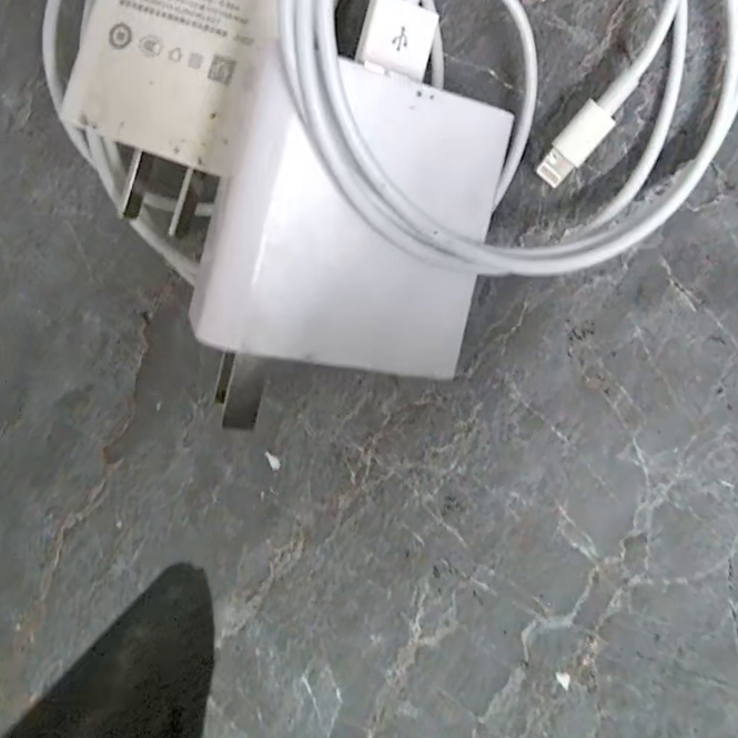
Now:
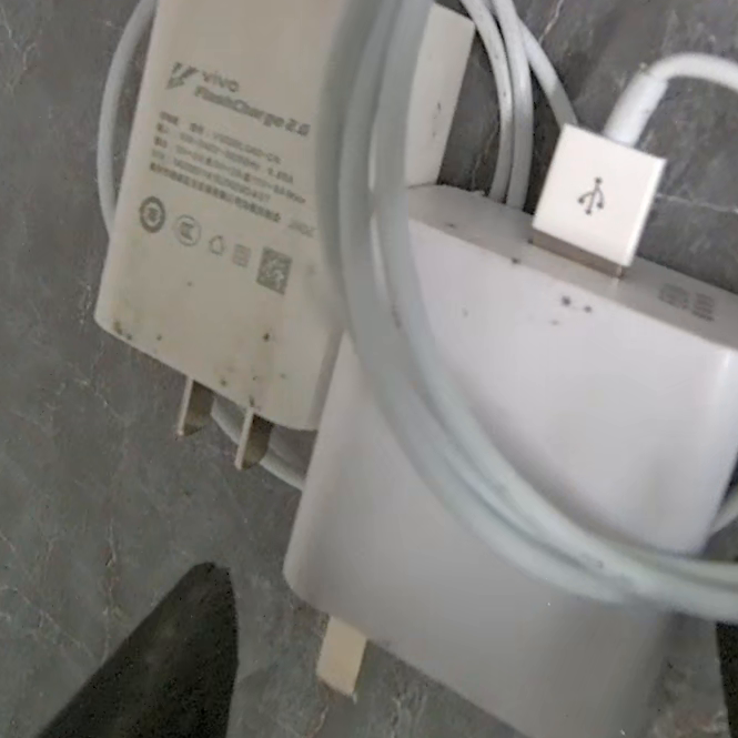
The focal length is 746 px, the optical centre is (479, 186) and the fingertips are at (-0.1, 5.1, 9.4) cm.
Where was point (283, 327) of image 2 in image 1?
[227, 108]
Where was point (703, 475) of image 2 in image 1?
[489, 202]
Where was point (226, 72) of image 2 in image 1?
out of view
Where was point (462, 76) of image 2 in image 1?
out of view
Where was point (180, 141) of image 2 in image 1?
out of view
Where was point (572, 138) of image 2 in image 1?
out of view
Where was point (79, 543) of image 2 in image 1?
out of view
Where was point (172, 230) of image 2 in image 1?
[137, 46]
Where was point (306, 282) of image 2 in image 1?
[247, 76]
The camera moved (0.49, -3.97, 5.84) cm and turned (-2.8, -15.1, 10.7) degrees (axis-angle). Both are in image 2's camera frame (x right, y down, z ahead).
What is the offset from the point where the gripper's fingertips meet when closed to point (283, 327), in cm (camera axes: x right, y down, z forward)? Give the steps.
In image 1: (227, 108)
Lens distortion: small, but non-square pixels can throw off triangulation
Depth ≈ 10.4 cm
Right of the camera = (x - centre x) * depth / focal length = (283 - 479) * 10.4 / 746 = -2.7 cm
Down from the camera = (y - centre y) * depth / focal length = (327 - 186) * 10.4 / 746 = 2.0 cm
From the fingertips = (right, down, depth) - fingertips = (-2.7, 2.0, 10.4) - (-0.1, 5.1, 9.4) = (-2.6, -3.1, 1.0) cm
Between the fingers? no
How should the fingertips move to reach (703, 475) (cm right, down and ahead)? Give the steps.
In image 1: (489, 202)
Lens distortion: small
Corrected for the turn = (489, 202) rotated by (2.8, 15.1, -10.7) degrees = (689, 144)
Shift in y = 144 - 475 = -331 px
Pixels from centre = 144 - 186 = -42 px
Depth = (focal length * move down - pixels from centre * move ahead) / shift = (746 * (-3.97) - (-42) * 5.84) / (-331) = (-2961.62 - (-245.28)) / (-331) = -2716.34 / (-331) = 8.2 cm
Right of the camera ≈ 2.5 cm
Down from the camera ≈ 3.0 cm
From the fingertips = (right, down, depth) - fingertips = (2.5, 3.0, 8.2) - (-0.1, 5.1, 9.4) = (2.6, -2.1, -1.2) cm
Between the fingers? no
